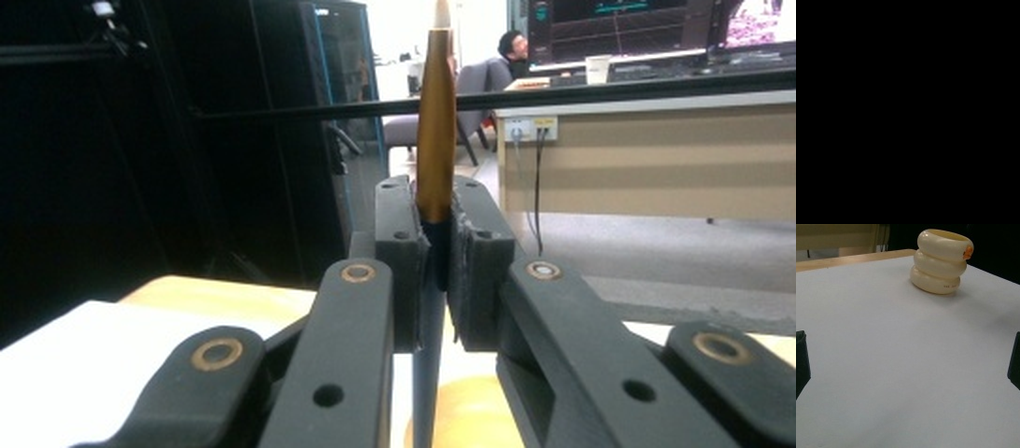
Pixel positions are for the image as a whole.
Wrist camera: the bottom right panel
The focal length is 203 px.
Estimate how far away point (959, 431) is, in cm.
17.8
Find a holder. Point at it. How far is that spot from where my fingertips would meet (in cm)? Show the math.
Where the fingertips would meet: at (905, 339), depth ≈ 11.2 cm
Holder: at (939, 262), depth ≈ 35.5 cm
Ahead = object depth - fingertip depth = 35.5 - 11.2 = 24.3 cm
Right of the fingertips ≈ 8.1 cm
Down from the fingertips ≈ -13.1 cm
Distance = √(ahead² + right² + down²) = √(24.3² + 8.1² + (-13.1)²) = 28.8 cm
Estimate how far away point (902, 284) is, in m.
0.406
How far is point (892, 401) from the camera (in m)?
0.191
